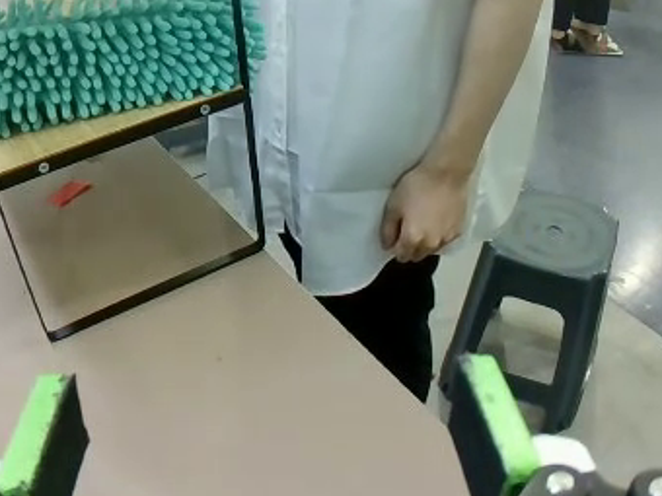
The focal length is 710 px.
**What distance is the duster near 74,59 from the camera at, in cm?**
47.3 centimeters

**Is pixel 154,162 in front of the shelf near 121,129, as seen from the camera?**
no

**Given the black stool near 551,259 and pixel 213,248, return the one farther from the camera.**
the black stool near 551,259

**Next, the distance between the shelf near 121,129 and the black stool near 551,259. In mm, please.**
972 millimeters

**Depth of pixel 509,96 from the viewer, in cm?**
70.1 centimeters

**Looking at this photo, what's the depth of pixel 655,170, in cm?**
213.2 centimeters

